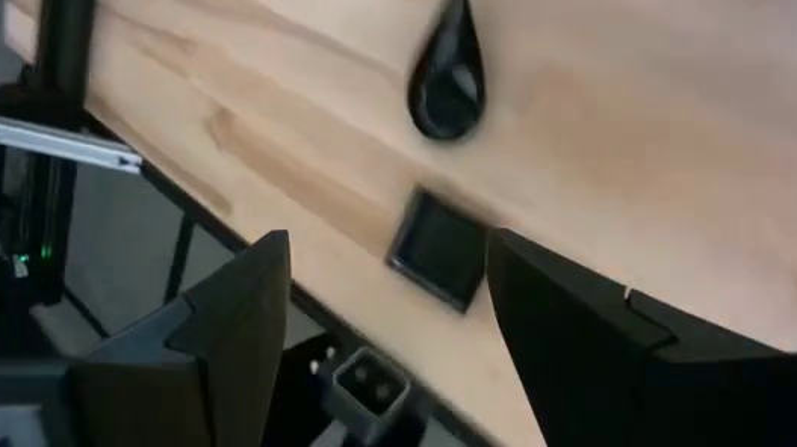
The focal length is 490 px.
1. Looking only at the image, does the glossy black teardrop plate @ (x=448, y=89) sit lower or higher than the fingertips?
higher
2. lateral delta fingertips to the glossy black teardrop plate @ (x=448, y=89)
4.6 centimeters to the right
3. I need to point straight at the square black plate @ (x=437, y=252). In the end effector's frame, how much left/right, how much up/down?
4.3 centimeters to the right / 10.3 centimeters down
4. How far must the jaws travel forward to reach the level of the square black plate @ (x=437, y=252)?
17.8 centimeters
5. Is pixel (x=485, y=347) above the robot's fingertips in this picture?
no
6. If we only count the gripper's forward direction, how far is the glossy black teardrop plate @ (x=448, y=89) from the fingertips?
19.5 centimeters
